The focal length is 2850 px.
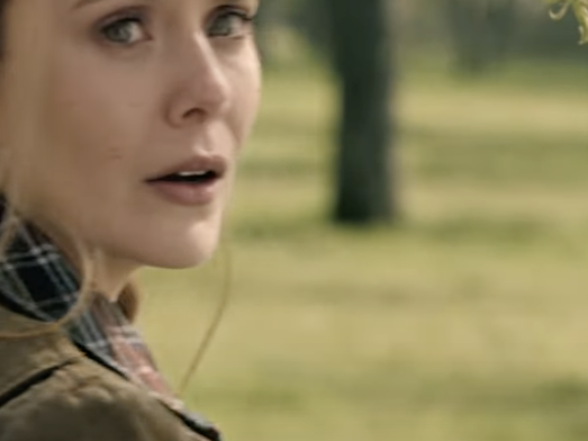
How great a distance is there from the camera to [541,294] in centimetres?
1894

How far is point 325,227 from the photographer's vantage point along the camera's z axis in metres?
22.3

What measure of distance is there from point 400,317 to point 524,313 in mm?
1037

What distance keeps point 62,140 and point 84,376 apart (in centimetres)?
28

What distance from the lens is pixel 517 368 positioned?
1548 cm

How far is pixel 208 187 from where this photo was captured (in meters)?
2.31

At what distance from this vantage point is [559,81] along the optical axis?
2481 inches

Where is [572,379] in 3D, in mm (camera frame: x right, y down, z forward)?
(1481, 845, 15144)

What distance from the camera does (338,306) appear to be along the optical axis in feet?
58.0

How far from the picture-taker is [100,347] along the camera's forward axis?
86.5 inches

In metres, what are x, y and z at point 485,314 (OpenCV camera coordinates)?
(1.19, 0.58, 17.70)

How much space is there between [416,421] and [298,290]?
4901 millimetres

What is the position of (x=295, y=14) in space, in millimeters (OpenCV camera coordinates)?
(28, -4964, 68679)

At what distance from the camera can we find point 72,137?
2.28 metres

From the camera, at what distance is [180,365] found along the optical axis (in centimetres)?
1391
